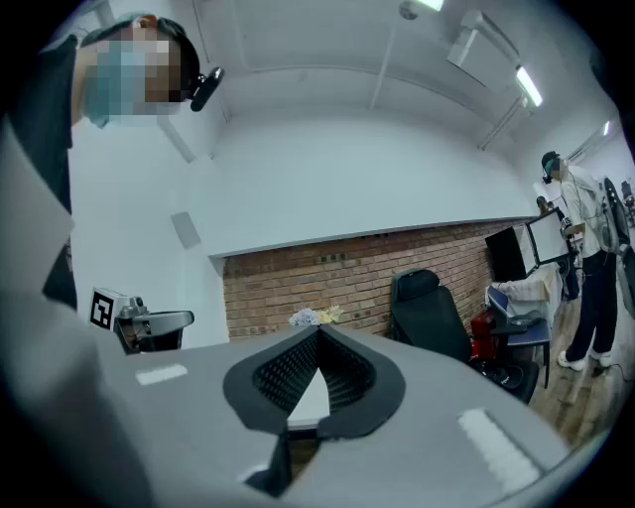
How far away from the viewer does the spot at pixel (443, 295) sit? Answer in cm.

82.8 centimetres

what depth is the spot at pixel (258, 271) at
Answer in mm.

976 millimetres

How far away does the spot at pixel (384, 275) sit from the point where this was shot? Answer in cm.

100.4 centimetres

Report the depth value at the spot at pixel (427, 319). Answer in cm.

74.0 centimetres

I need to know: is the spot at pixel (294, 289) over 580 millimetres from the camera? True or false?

True

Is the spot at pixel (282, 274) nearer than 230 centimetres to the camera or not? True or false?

True

